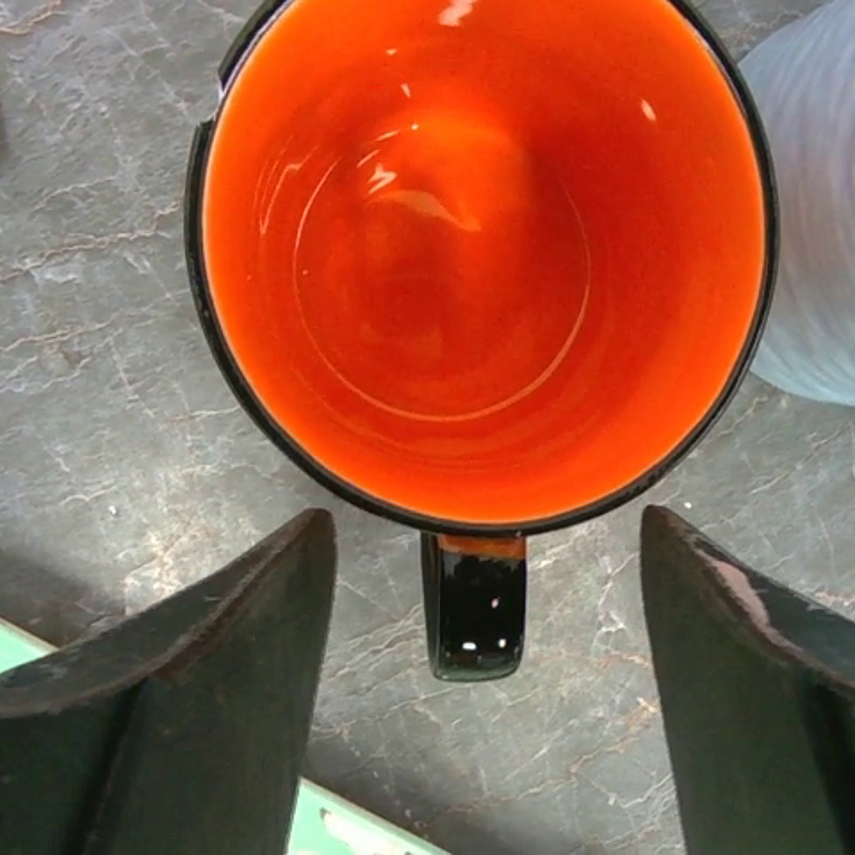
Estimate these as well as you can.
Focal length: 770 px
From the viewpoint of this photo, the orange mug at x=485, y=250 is 18 cm away.
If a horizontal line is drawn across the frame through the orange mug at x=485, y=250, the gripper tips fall below it.
